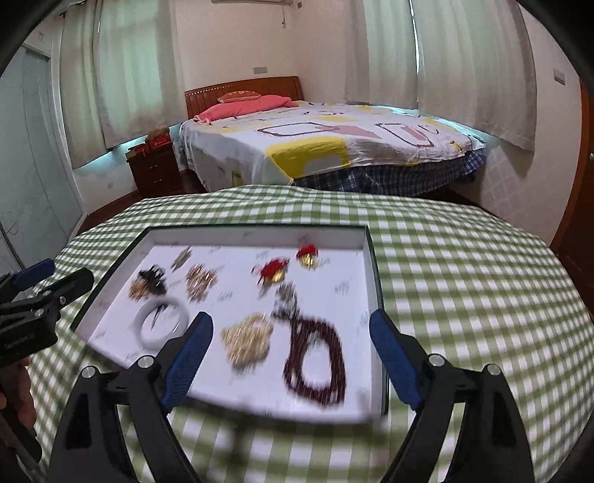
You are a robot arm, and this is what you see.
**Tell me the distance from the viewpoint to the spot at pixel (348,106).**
60.6 inches

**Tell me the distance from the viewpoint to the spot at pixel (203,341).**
3.8 inches

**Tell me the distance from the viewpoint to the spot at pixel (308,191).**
18.8 inches

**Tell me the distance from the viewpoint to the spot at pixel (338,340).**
7.2 inches

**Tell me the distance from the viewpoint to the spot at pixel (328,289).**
9.2 inches

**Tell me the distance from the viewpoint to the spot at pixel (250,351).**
6.9 inches

